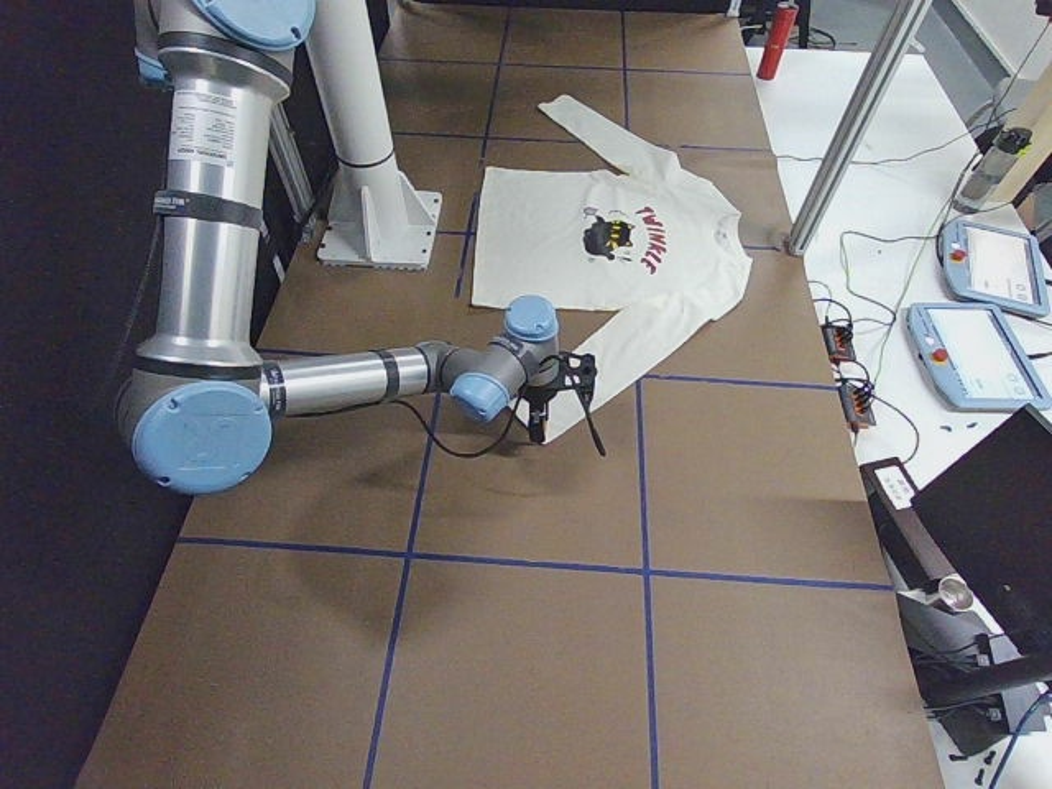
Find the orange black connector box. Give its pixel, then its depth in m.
(837, 337), 1.382 m
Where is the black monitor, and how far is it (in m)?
(992, 510), 0.862 m
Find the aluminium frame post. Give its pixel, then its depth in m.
(895, 40), 1.037 m
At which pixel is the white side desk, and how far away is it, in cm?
(870, 242), 162.0 cm
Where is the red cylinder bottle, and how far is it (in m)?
(781, 25), 1.951 m
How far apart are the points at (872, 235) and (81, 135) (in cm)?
173.5
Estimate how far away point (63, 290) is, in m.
0.80
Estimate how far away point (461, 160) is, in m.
1.65
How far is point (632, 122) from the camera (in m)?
1.77
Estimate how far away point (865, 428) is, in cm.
128.5
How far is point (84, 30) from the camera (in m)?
0.80
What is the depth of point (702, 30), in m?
2.07
